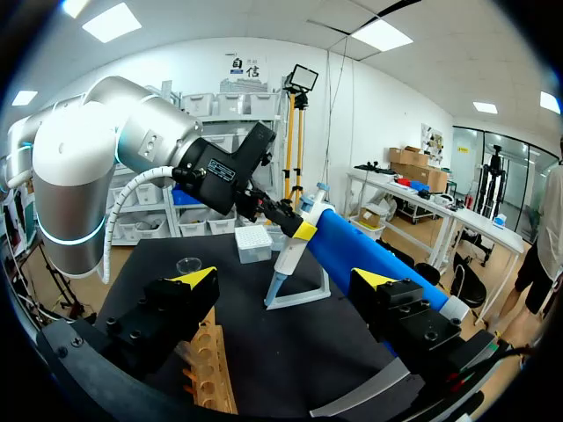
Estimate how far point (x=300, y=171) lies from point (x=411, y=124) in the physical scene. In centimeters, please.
281.6 cm.
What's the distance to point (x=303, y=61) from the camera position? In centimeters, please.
198.3 cm.
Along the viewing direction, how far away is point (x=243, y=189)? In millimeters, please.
196 mm.
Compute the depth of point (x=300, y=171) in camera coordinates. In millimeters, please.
2030 mm.
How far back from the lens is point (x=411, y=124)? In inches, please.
112.2 in.
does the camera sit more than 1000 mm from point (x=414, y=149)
Yes.
